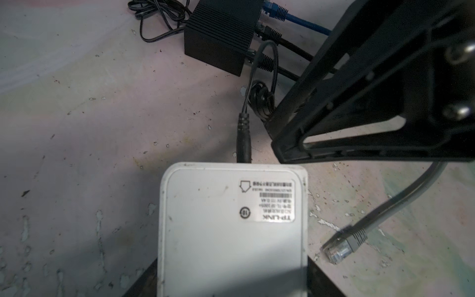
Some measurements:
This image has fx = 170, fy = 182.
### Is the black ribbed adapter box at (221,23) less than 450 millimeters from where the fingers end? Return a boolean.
true

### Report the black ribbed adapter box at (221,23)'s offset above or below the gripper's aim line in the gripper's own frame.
up 132 millimeters

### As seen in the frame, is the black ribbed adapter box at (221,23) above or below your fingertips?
above

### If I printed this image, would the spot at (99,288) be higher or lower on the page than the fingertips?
lower

